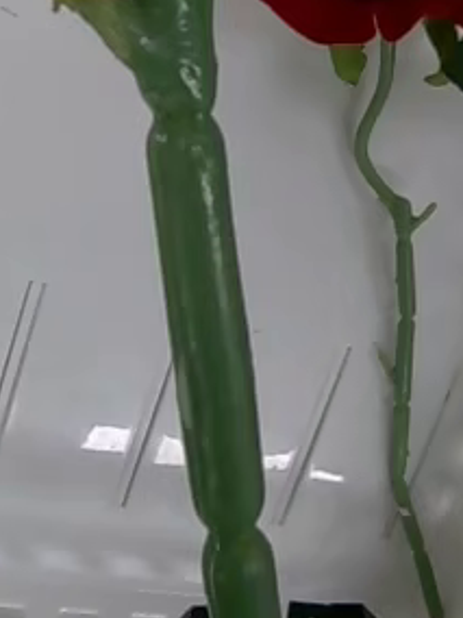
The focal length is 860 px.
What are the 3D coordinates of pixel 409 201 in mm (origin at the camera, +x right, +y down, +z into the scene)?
(59, -36, 279)

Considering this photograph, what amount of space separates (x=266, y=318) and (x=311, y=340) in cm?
1.9

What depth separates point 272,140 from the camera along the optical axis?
261 millimetres

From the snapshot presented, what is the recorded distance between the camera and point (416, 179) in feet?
0.912

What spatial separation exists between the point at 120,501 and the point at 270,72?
15.1 cm

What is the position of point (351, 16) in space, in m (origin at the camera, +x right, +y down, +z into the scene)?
(0.027, -0.066, 0.187)

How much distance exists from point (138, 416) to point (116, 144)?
92 mm

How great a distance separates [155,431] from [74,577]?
59 millimetres

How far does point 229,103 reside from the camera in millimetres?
252

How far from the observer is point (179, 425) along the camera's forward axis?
293mm

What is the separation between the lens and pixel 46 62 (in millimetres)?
235

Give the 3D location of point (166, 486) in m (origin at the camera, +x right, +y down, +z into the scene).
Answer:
(-0.022, 0.059, 0.302)

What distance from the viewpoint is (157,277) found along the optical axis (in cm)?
26.9

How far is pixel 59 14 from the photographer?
23.0cm

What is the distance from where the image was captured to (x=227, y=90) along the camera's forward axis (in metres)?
0.250

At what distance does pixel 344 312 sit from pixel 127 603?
0.411ft

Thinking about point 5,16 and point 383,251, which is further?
point 383,251

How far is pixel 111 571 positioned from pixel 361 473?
0.095m

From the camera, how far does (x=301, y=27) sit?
0.190 meters
